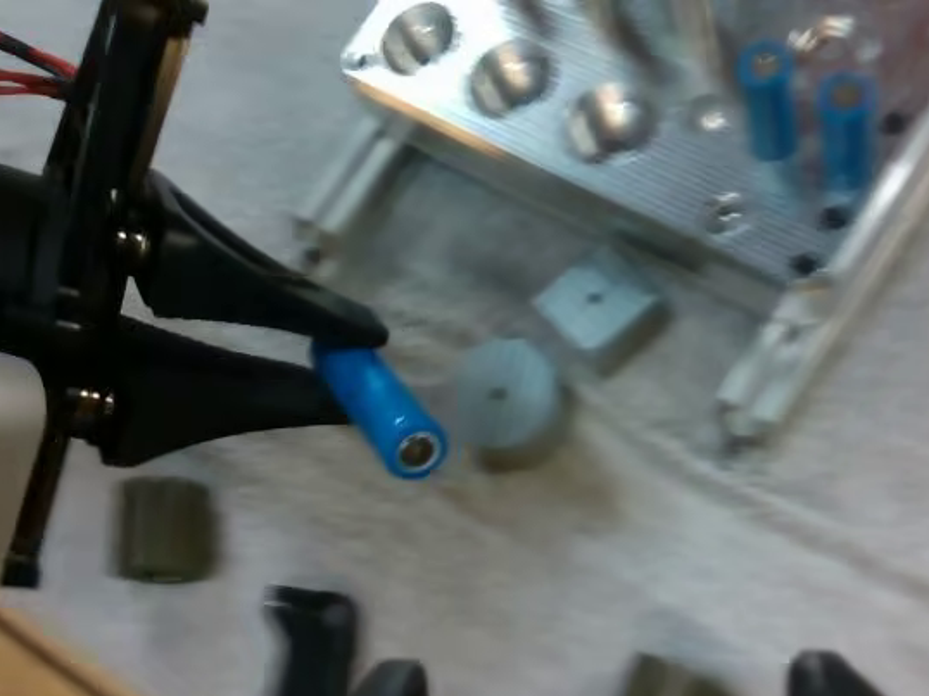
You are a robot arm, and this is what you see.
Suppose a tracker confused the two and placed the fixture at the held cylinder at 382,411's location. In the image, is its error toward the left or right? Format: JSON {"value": "left"}
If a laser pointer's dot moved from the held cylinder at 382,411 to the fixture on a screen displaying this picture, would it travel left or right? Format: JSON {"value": "right"}
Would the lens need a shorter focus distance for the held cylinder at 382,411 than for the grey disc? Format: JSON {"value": "yes"}
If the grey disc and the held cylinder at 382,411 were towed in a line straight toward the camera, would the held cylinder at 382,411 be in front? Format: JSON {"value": "yes"}
